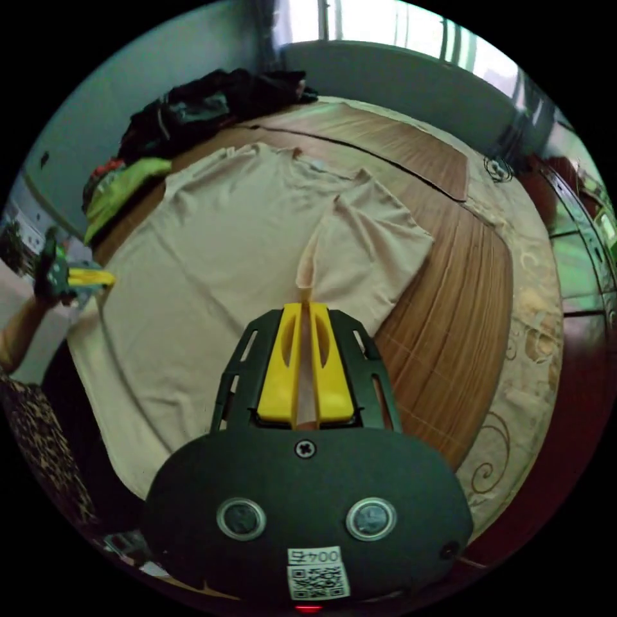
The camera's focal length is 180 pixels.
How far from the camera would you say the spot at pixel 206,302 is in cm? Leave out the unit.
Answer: 20.9
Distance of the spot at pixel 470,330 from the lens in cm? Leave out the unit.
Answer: 19.8
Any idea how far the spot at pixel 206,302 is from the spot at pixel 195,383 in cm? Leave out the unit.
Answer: 10.2
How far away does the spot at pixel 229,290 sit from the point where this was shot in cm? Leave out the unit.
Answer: 21.4
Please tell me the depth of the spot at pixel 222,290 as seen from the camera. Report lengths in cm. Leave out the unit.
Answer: 21.4
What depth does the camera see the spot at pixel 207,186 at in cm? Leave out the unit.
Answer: 28.3
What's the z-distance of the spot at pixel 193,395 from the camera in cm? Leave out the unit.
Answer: 17.1
